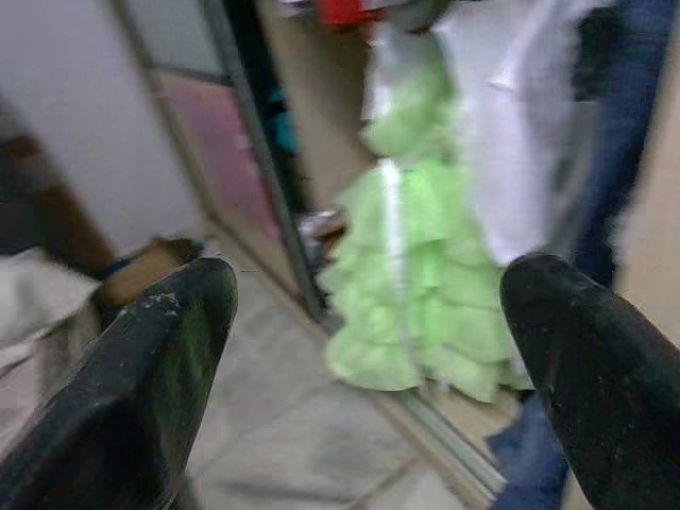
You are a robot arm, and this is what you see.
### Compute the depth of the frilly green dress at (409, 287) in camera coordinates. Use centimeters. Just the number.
72.3

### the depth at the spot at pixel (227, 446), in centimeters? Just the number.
92.2

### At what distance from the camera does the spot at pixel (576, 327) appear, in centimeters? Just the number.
7.3

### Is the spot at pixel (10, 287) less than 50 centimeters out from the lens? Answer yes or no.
No.

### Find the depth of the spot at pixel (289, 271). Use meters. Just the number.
1.118

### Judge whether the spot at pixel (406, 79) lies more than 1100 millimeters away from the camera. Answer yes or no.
No.

